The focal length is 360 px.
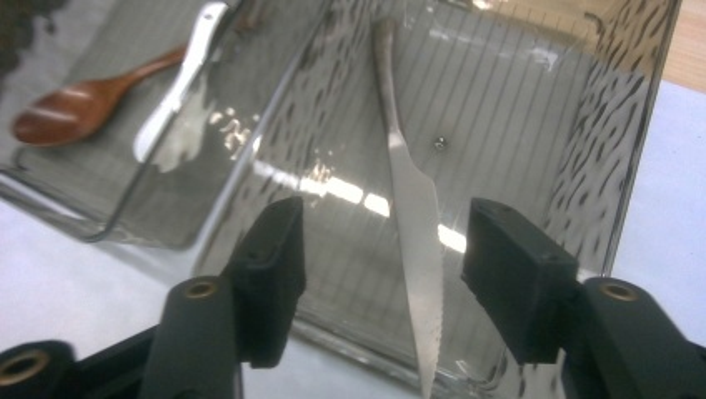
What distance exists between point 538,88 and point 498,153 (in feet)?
0.177

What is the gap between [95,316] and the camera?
0.745 feet

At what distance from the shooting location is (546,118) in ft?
0.765

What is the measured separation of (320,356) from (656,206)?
0.222m

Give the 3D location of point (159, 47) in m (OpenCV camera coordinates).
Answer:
(-0.142, -0.112, 0.264)

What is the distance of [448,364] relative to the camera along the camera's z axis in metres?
0.206

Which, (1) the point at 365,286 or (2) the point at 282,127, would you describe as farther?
(1) the point at 365,286

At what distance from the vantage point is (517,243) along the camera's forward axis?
7.6cm

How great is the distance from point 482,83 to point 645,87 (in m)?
0.095

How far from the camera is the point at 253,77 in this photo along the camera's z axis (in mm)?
215

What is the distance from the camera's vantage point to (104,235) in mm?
157

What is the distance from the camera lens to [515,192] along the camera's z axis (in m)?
0.224

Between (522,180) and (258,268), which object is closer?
(258,268)

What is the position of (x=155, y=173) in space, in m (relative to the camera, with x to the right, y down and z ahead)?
(-0.093, -0.012, 0.170)

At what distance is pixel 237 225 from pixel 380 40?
0.164m

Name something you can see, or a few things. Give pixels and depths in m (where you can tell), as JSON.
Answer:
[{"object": "steel knife", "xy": [412, 225]}, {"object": "bin floor", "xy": [515, 117], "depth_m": 0.234}]

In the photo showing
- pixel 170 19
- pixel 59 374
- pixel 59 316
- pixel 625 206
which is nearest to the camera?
pixel 59 374

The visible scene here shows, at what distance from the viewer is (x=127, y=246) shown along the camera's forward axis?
0.235 m
